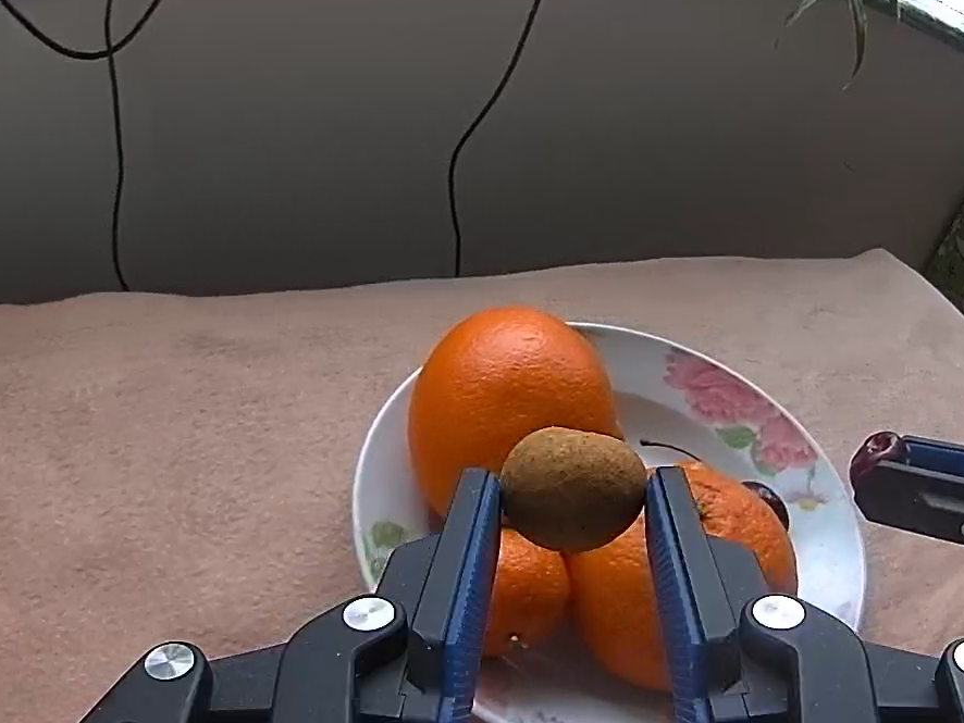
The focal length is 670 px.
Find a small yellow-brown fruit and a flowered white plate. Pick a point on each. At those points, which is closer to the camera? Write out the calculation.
Small yellow-brown fruit: at (571, 487), depth ≈ 11.7 cm
Flowered white plate: at (686, 404), depth ≈ 27.4 cm
Comparison: 11.7 < 27.4
Answer: small yellow-brown fruit
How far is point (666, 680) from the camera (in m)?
0.163
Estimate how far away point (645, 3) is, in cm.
42.9
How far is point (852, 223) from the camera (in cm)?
69.5
